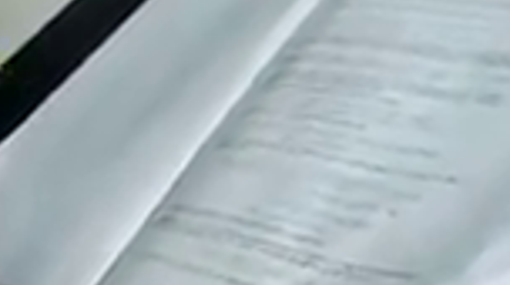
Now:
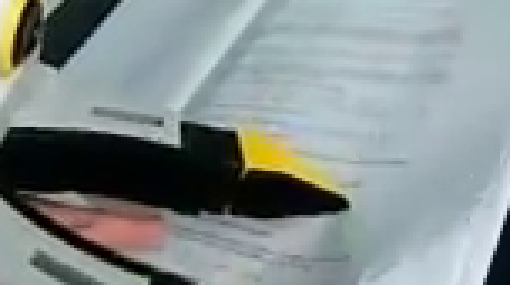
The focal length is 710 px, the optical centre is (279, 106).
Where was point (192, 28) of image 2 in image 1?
[238, 28]
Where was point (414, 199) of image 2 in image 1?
[470, 217]
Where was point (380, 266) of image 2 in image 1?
out of view
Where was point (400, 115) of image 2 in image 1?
[457, 136]
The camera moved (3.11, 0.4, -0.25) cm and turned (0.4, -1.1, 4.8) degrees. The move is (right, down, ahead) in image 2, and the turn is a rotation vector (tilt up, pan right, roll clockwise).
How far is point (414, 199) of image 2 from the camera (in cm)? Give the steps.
In image 1: (470, 217)
Lens distortion: too large to triangulate
Estimated depth ≈ 25.4 cm
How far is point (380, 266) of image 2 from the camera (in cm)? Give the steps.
In image 1: out of view, so can't triangulate
Estimated depth ≈ 23.2 cm
